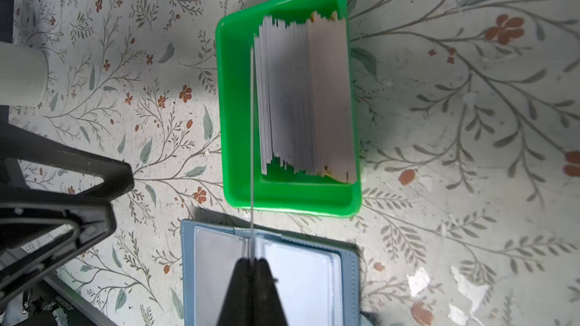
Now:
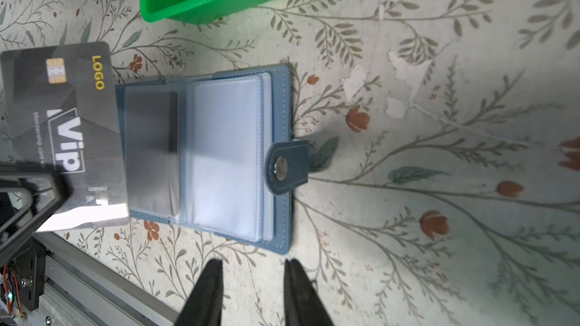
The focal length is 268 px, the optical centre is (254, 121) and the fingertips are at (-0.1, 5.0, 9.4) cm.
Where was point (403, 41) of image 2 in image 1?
[464, 261]
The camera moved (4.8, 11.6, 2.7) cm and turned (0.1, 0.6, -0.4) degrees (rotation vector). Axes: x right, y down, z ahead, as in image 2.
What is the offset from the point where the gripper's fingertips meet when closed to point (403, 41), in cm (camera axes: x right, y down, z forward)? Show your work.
Same point in image 1: (464, 261)
Lens distortion: small
Corrected for the turn = (464, 261) rotated by (-0.1, -0.6, 0.4) degrees = (459, 262)
Disparity in y = 262 - 41 = 221 px
Pixels from centre = 262 - 121 = 141 px
Depth = (focal length * move down - pixels from centre * move ahead) / disparity = (268 * 11.6 - 141 * 2.7) / 221 = (3108.8 - 380.7) / 221 = 2728.1 / 221 = 12.3 cm
Right of the camera ~ 6.8 cm
Down from the camera ~ -3.5 cm
Offset = (right, down, depth) - fingertips = (6.8, -3.5, 12.3) - (-0.1, 5.0, 9.4) = (6.9, -8.5, 2.9) cm
Would closing now pinch that exact spot? no
